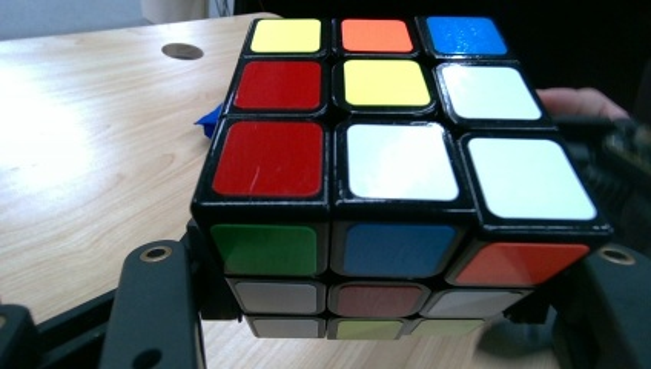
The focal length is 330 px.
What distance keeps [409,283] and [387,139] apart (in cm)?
3.2

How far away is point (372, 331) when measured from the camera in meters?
0.097

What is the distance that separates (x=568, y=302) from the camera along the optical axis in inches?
2.64

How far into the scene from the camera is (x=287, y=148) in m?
0.060

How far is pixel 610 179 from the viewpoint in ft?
0.442

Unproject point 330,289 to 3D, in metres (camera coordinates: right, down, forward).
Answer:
(0.001, 0.024, 0.075)

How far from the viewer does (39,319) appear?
0.167m

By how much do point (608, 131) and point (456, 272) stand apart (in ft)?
0.424

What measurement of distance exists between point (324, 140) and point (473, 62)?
4.1 cm

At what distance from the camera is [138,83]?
0.343 m

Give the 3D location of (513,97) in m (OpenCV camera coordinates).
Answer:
(0.039, -0.018, 0.069)

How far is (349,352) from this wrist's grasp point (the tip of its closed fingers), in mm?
119

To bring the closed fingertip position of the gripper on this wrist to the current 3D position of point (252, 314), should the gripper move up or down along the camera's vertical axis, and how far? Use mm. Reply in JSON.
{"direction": "down", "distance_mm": 27}

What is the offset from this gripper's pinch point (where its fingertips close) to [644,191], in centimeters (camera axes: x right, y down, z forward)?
(11.1, -0.5, 1.1)

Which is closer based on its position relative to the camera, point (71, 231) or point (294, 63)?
point (294, 63)

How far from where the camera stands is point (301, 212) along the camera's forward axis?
54 millimetres

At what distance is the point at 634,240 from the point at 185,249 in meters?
0.148

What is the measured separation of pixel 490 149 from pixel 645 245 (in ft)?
0.324

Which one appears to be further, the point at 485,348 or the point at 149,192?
the point at 149,192

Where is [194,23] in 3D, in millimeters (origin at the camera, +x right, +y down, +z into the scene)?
(-196, -240, 496)

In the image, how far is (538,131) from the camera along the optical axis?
2.51 inches

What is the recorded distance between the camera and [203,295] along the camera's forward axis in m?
0.079

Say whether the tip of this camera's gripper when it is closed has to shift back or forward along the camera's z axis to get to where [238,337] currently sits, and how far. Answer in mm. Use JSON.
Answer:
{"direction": "forward", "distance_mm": 70}

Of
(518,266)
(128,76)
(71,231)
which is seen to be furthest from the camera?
(128,76)

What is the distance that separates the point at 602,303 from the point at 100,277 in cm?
22.3

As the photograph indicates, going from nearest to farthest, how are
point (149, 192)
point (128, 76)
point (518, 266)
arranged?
point (518, 266)
point (149, 192)
point (128, 76)

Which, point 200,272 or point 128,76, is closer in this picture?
point 200,272
